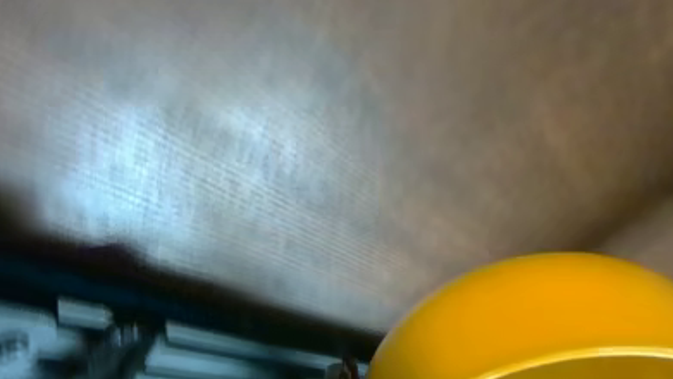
<question>Farther one, the spot at (515,33) or the spot at (18,18)?</question>
<answer>spot at (515,33)</answer>
<question>The spot at (358,86) — depth, in millimeters? A rough figure will do.</question>
<answer>191</answer>
<question>When you look at this photo, can you tell me which of the two, the spot at (57,61) or the spot at (587,347), is positioned farther away from the camera that took it?</question>
<answer>spot at (57,61)</answer>
<question>please estimate depth for the spot at (422,247)
Measure in millimeters. A rough figure will do.</question>
<answer>281</answer>
